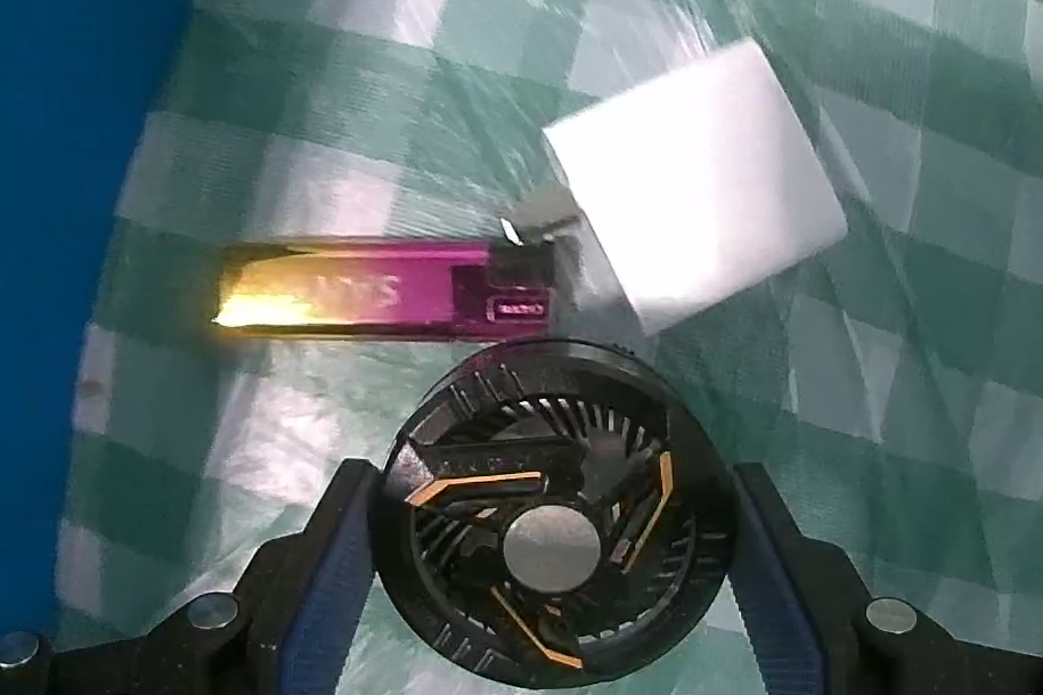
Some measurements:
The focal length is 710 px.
How wide must the gripper open to fit around the pink-gold lighter?
22 mm
Which is closest to the camera between the white adapter and the round black fan?
The round black fan
Report the point-to-point distance between the round black fan at column 552, row 556 and the white adapter at column 694, row 186.
75 mm
